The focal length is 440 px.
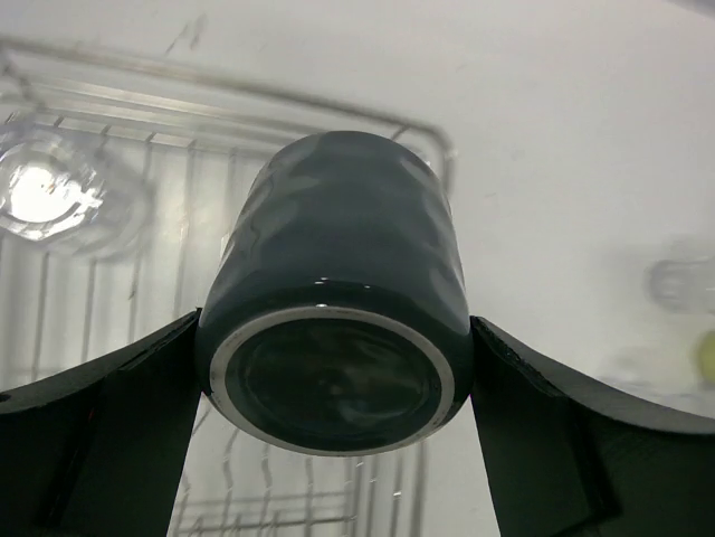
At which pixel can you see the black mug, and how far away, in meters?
[335,257], 0.110 meters

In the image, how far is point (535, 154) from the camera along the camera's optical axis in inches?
17.87

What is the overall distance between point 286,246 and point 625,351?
0.52 metres

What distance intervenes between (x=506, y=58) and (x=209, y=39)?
286 millimetres

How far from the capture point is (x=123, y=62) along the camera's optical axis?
33.5 cm

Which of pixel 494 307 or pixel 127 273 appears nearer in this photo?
pixel 127 273

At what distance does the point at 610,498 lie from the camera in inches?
2.55

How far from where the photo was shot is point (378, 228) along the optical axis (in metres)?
0.12

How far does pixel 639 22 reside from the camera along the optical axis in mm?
489

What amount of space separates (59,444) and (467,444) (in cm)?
43.1

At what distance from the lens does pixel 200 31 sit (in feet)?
1.15

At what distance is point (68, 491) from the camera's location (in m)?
0.07

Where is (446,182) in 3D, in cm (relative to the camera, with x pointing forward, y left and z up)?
(42.4, -8.8, 8.6)

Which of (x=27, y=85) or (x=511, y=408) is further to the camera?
(x=27, y=85)

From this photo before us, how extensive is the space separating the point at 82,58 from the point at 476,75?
1.126 ft

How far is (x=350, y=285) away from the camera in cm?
10.5

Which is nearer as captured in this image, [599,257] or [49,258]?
[49,258]

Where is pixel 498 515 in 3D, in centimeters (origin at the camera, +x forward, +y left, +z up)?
(11.2, -3.7, -6.3)
